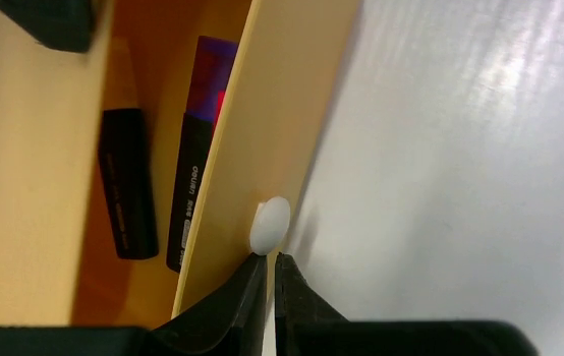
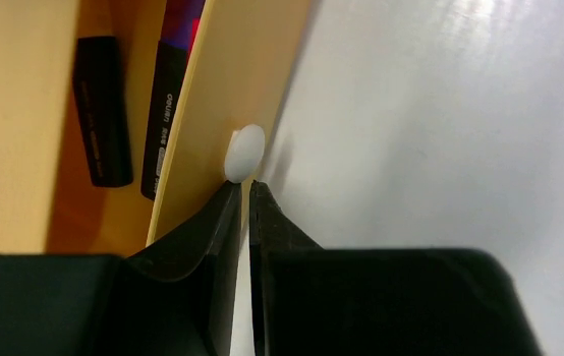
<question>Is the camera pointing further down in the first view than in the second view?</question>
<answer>no</answer>
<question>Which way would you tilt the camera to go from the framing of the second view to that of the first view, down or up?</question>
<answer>up</answer>
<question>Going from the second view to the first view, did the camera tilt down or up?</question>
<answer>up</answer>
